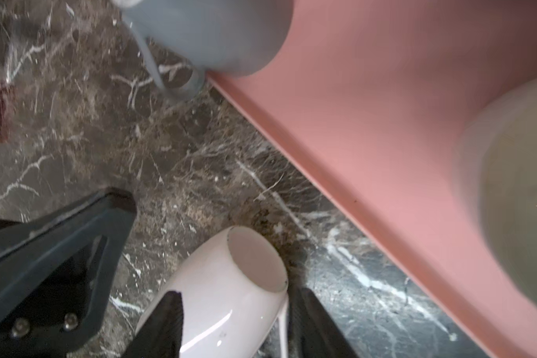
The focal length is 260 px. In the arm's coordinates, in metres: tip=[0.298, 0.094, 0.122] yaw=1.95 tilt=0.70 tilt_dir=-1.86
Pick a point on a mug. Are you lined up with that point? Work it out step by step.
Mug: at (229, 280)
Going straight down, the gripper lands at: (322, 220)
Error right in the picture ≈ -0.036 m
Error up in the picture ≈ -0.022 m
Picture right, in the arm's axes = (cos(yaw), sin(yaw)) = (cos(1.95), sin(1.95)) = (-0.370, 0.929)
Picture up, in the arm's axes = (-sin(yaw), cos(yaw)) = (-0.929, -0.370)
Move = error right × picture right + error up × picture up = -0.036 × (-0.370, 0.929) + (-0.022) × (-0.929, -0.370) = (0.034, -0.025) m
New position = tip + move = (0.298, 0.094) + (0.034, -0.025) = (0.332, 0.069) m
Length of the move = √(0.034² + (-0.025)²) = 0.042 m
Lined up (within 0.02 m)? 0.042 ≥ 0.02, so no
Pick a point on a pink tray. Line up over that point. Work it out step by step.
Pink tray: at (412, 40)
Going straight down, the gripper lands at: (322, 220)
Error right in the picture ≈ 0.051 m
Error up in the picture ≈ 0.108 m
Picture right, in the arm's axes = (cos(yaw), sin(yaw)) = (cos(1.95), sin(1.95)) = (-0.370, 0.929)
Picture up, in the arm's axes = (-sin(yaw), cos(yaw)) = (-0.929, -0.370)
Move = error right × picture right + error up × picture up = 0.051 × (-0.370, 0.929) + 0.108 × (-0.929, -0.370) = (-0.119, 0.007) m
New position = tip + move = (0.298, 0.094) + (-0.119, 0.007) = (0.179, 0.101) m
Length of the move = √((-0.119)² + 0.007²) = 0.119 m
Lined up already (within 0.02 m)? 0.119 ≥ 0.02, so no
